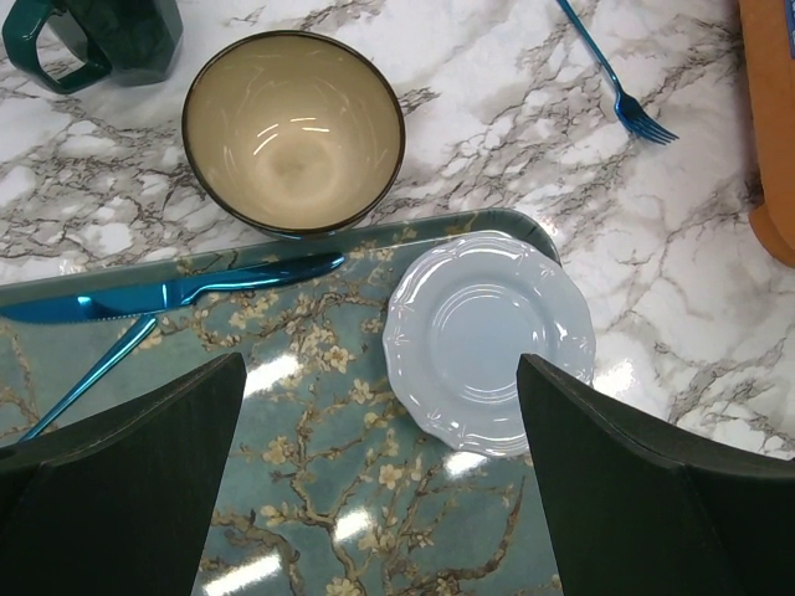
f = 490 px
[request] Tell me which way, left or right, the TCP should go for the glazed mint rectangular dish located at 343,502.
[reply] left
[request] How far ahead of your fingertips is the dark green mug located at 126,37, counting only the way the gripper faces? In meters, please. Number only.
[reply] 0.223
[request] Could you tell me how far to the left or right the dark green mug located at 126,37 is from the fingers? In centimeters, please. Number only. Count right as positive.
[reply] -15.6
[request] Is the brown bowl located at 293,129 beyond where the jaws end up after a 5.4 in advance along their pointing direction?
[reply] Yes
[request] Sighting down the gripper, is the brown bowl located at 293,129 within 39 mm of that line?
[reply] No
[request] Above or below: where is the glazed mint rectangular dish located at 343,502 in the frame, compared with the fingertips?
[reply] Below
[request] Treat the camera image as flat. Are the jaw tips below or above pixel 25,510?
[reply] Above
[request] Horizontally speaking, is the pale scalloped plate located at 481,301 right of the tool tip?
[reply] Yes
